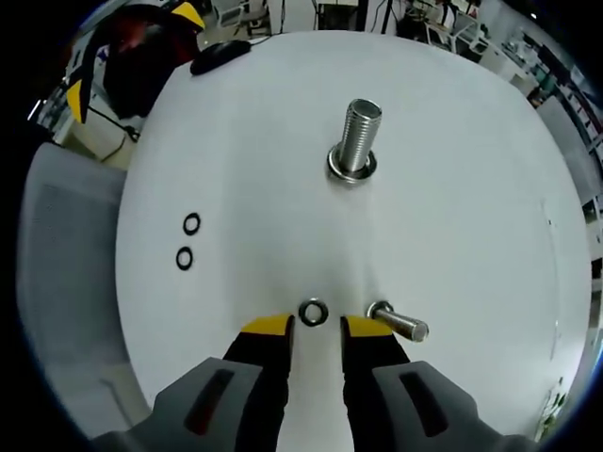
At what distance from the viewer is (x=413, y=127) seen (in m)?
0.166

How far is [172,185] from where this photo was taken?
0.154 m

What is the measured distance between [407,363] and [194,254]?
0.152 metres

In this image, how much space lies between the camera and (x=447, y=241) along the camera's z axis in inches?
5.26

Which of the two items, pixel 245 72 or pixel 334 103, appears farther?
pixel 245 72

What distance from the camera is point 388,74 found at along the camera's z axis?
19.6cm

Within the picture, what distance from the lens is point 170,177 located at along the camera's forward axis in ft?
0.515

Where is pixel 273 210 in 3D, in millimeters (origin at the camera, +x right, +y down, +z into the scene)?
(-26, -14, 144)

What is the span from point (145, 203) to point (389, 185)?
9.01 inches

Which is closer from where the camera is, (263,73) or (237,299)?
(237,299)

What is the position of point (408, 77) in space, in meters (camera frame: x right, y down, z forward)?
(0.142, -0.219, 0.197)

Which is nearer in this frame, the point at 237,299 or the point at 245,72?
the point at 237,299

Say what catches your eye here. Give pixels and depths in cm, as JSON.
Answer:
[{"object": "large upright bolt", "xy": [356, 137], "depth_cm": 10.3}, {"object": "small upright bolt", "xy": [397, 323], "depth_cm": 8.6}]

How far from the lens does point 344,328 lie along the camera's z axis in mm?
92

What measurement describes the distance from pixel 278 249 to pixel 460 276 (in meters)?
0.146

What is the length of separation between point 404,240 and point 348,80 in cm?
19.7

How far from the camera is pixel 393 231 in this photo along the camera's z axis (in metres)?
0.137

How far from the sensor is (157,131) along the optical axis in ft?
0.591
